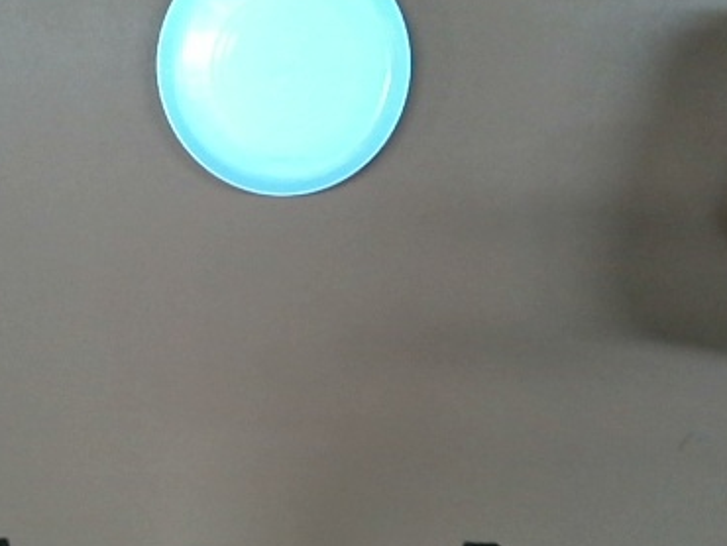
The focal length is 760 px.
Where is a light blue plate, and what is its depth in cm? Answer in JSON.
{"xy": [283, 61], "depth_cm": 55.7}
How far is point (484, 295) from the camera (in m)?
0.603
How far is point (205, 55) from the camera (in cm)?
55.5
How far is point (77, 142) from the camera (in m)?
0.585
